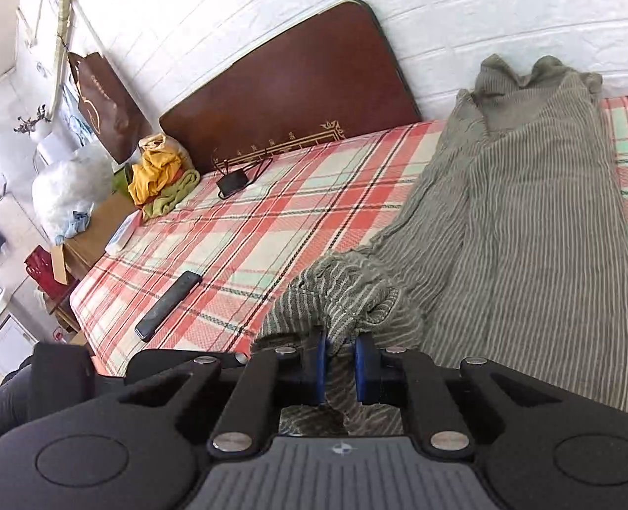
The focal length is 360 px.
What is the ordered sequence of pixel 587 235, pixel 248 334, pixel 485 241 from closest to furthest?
pixel 587 235 < pixel 485 241 < pixel 248 334

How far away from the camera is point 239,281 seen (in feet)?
1.713

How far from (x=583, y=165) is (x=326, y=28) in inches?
18.56

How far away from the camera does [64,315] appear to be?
5.794 feet

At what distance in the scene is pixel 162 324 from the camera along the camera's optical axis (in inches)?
22.06

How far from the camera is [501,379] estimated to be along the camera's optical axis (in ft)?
0.258

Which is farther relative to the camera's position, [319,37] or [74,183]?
[74,183]

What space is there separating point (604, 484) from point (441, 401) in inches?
1.54

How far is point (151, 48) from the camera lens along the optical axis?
861 mm

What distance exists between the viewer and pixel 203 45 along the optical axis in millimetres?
753

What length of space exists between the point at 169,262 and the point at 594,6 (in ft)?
2.841

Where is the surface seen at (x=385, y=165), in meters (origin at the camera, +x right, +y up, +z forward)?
(0.105, 0.132, 0.530)

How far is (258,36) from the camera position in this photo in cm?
65.6

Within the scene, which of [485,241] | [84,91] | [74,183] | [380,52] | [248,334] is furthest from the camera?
[74,183]

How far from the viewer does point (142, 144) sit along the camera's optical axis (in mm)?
1079

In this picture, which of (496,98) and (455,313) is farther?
(496,98)

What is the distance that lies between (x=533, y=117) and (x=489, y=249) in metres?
0.224

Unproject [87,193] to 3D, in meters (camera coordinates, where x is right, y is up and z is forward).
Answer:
(-0.931, 0.243, 1.305)

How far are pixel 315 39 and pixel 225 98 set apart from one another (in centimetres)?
33.2

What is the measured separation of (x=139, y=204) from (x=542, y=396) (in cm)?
117.6

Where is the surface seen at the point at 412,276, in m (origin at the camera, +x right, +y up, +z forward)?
(0.088, -0.020, 0.325)

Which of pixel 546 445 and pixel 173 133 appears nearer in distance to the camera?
pixel 546 445

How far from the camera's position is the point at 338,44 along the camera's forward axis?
0.563 metres
